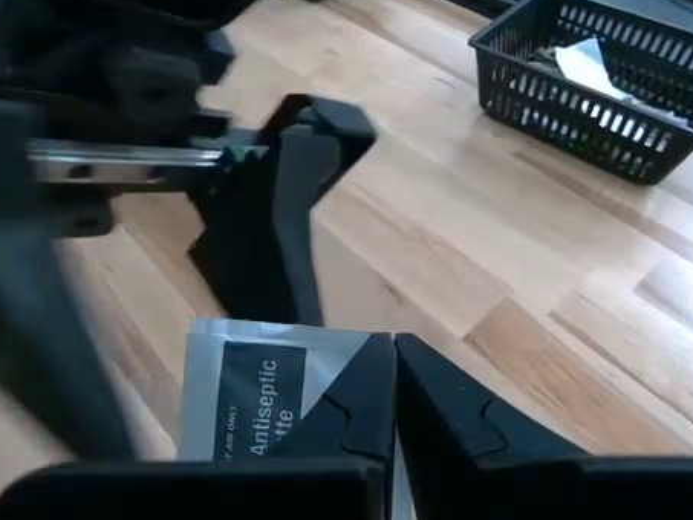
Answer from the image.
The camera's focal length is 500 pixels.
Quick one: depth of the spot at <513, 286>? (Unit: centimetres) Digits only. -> 26.2
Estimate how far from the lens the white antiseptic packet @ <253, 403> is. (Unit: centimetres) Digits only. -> 11.1
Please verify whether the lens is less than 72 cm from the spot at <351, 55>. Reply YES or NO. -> YES
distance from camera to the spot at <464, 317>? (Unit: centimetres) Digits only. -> 25.1
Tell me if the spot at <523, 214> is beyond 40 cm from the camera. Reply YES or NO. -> NO
